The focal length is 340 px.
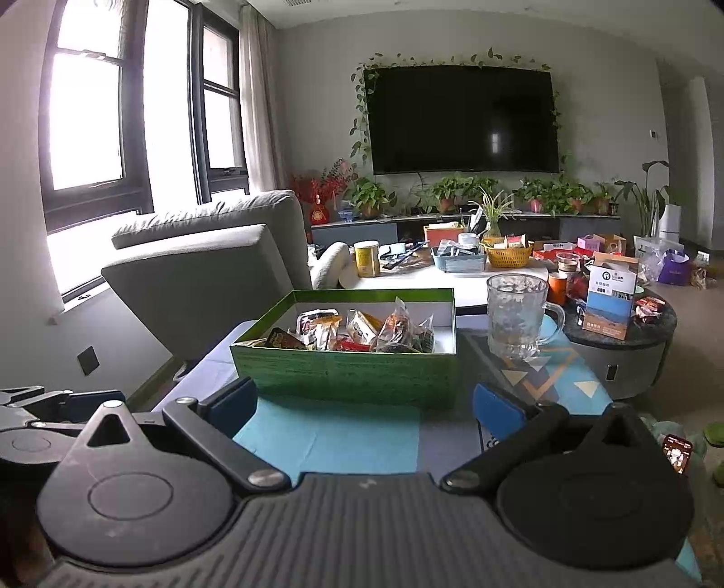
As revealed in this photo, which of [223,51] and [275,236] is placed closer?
[275,236]

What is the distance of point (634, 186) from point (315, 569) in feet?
11.132

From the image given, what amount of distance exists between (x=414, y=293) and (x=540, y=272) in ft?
2.416

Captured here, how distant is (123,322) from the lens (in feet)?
3.660

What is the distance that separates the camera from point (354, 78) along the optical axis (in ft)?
7.531

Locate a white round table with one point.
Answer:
(430, 281)

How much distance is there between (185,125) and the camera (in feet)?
5.394

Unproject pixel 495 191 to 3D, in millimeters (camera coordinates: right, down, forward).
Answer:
(1047, -886, 2479)

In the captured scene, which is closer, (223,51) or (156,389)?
(156,389)

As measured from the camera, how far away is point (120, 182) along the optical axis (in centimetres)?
115.9

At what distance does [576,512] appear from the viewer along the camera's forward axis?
40 millimetres

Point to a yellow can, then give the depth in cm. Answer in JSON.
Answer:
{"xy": [367, 258], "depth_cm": 114.9}

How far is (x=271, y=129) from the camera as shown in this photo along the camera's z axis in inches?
90.86

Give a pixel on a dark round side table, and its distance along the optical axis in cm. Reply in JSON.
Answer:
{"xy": [634, 335], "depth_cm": 73.5}

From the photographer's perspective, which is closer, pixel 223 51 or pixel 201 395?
pixel 201 395

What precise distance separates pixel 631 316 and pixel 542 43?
8.538ft

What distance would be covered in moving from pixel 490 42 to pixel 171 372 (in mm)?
3225

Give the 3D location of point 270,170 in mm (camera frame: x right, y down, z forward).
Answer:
(-715, -980, 2327)

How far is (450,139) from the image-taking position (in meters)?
2.400

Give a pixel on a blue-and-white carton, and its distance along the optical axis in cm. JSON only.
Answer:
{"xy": [611, 294], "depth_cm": 72.2}

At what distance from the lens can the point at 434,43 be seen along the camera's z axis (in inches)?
82.89

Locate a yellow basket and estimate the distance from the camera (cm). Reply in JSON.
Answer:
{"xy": [509, 256], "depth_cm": 109.1}
